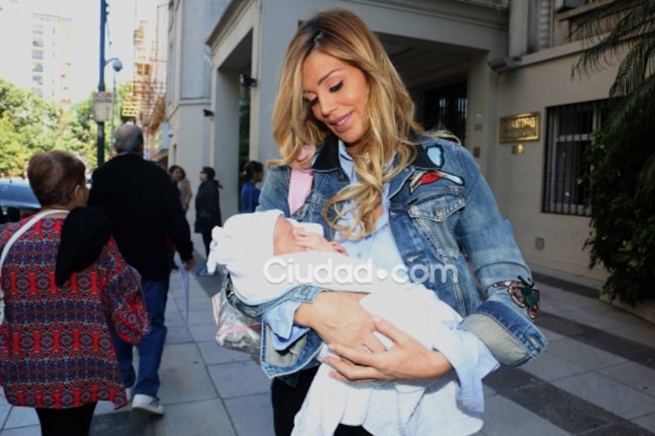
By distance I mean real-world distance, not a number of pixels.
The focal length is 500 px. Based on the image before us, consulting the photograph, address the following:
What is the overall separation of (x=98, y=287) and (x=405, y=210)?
1.92 metres

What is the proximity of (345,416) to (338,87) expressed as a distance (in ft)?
2.99

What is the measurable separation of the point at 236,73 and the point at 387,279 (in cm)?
1428

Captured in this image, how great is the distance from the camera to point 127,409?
398cm

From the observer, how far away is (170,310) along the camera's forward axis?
6.97m

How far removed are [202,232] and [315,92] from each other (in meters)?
8.35

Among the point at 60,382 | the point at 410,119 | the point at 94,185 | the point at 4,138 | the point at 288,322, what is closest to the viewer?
the point at 288,322

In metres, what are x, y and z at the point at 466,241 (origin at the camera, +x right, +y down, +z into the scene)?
(0.40, 0.07, 1.45)

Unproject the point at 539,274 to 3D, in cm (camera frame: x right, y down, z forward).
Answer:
(391, 105, 930)

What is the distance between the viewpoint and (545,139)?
9.98m

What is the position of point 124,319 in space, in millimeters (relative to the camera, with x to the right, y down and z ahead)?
(-1115, 555, 2764)

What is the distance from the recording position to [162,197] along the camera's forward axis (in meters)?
4.09

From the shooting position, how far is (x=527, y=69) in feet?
34.0

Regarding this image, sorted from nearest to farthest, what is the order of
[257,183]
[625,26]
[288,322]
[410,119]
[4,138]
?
1. [288,322]
2. [410,119]
3. [625,26]
4. [257,183]
5. [4,138]

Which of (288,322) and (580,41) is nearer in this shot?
(288,322)

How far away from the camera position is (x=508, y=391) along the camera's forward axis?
4.39m

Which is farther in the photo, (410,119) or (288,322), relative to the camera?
(410,119)

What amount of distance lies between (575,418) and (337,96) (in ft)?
11.8

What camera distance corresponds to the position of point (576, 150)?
9531mm

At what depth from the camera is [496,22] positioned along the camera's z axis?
11.3 m

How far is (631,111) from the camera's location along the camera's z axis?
568cm

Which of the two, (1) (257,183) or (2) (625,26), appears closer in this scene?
(2) (625,26)

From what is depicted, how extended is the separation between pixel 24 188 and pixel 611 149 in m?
9.82
